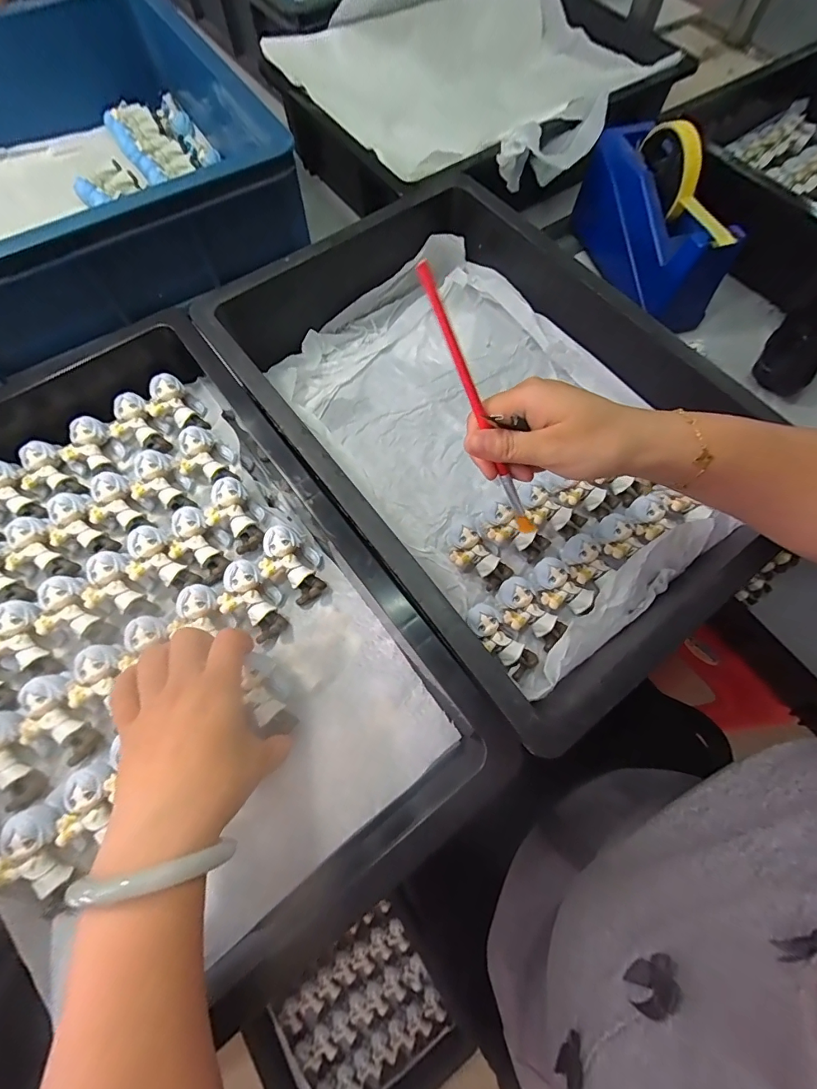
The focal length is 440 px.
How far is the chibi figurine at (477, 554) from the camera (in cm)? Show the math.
Edge pixels: (451, 533), (500, 585)
True size across the view ≈ 6.1 cm
Apparent size = √((500 - 451)² + (585 - 533)²) = 71 px
Distance = focal length · true size / apparent size = 440 · 6.1 / 71 = 37.8 cm
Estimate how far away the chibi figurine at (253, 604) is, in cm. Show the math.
Edge pixels: (228, 565), (273, 641)
True size across the view ≈ 6.7 cm
Apparent size = √((273 - 228)² + (641 - 565)²) = 88 px
Distance = focal length · true size / apparent size = 440 · 6.7 / 88 = 33.5 cm
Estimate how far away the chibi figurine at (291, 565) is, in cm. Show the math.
Edge pixels: (266, 531), (312, 603)
True size across the view ≈ 6.7 cm
Apparent size = √((312 - 266)² + (603 - 531)²) = 85 px
Distance = focal length · true size / apparent size = 440 · 6.7 / 85 = 34.7 cm
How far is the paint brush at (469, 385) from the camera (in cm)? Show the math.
Edge pixels: (419, 261), (529, 533)
True size across the view ≈ 17.3 cm
Apparent size = √((529 - 419)² + (533 - 261)²) = 293 px
Distance = focal length · true size / apparent size = 440 · 17.3 / 293 = 26.0 cm
